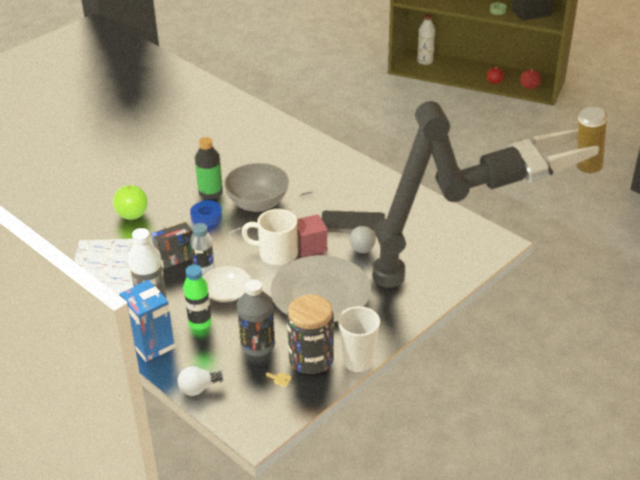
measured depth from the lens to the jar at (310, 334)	6 ft
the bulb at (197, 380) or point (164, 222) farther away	Point (164, 222)
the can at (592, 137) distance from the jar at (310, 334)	2 ft
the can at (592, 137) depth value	7 ft
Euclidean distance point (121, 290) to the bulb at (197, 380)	1 ft
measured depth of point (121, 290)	7 ft
